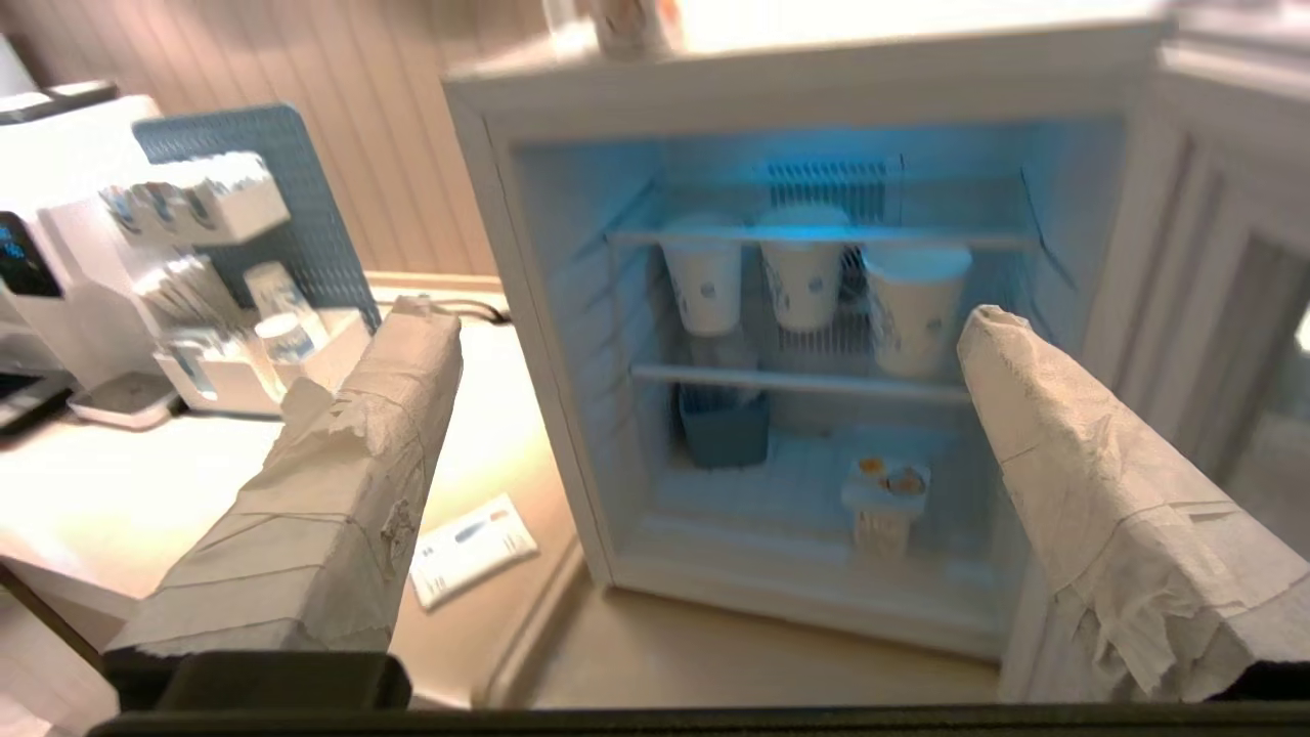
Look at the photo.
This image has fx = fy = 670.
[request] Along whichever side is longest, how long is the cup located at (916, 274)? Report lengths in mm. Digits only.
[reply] 97
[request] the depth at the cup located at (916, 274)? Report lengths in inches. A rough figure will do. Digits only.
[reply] 18
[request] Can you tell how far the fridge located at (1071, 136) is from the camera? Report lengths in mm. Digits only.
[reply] 360
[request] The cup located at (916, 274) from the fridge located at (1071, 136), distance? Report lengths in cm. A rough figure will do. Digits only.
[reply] 12
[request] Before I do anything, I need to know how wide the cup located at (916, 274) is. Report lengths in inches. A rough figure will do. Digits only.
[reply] 2
